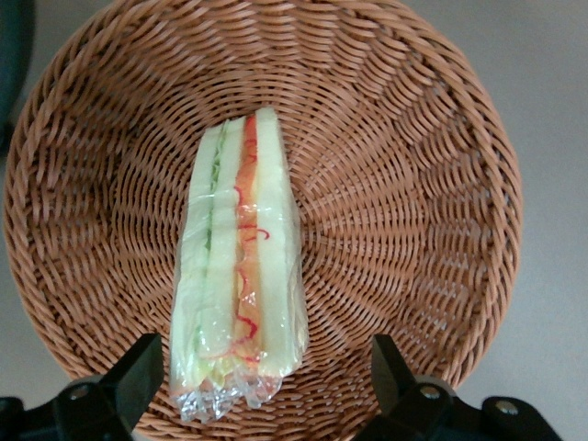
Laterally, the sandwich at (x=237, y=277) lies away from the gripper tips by 13 mm left.
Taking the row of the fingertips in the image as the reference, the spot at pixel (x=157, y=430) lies below it.
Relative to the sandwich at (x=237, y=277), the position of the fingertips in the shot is lower.
